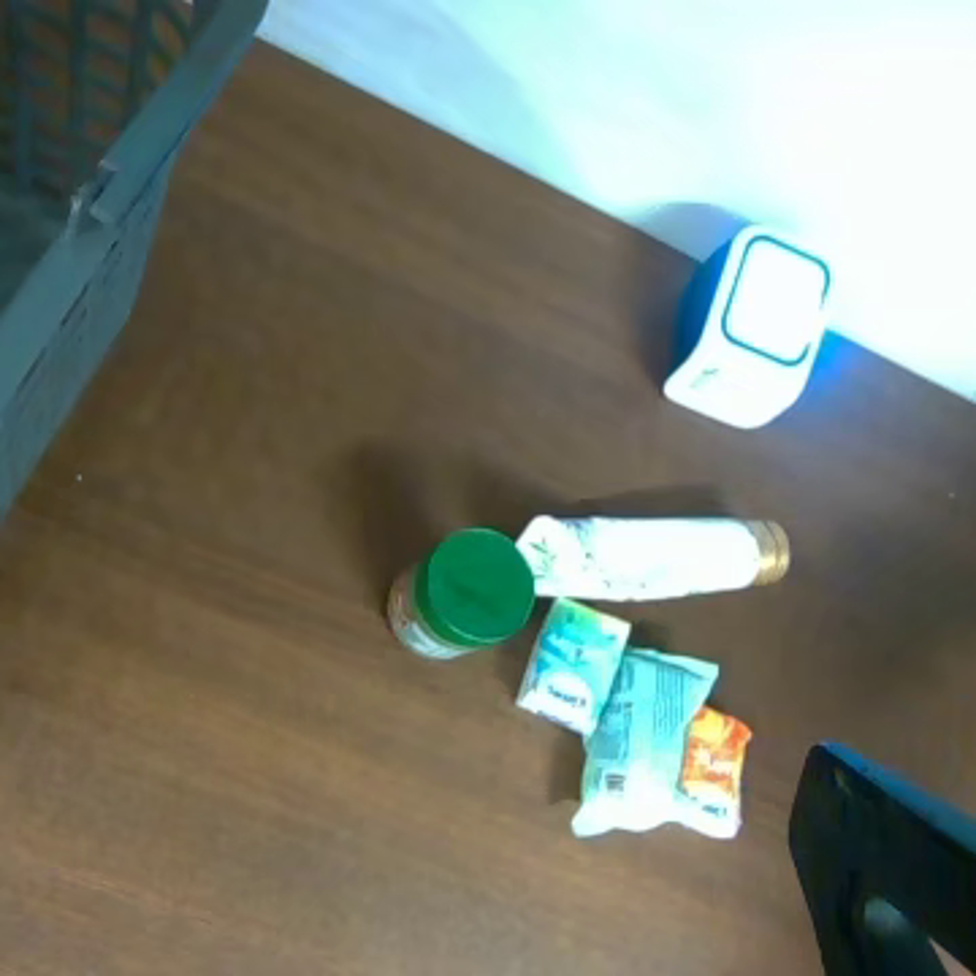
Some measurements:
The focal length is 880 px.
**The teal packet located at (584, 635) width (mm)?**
55

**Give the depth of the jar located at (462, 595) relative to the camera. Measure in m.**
0.501

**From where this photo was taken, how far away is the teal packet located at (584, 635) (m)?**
0.562

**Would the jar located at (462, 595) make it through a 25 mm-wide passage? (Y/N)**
N.

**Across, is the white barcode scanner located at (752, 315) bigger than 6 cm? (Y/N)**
Y.

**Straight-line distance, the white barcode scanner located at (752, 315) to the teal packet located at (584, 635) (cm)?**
27.4

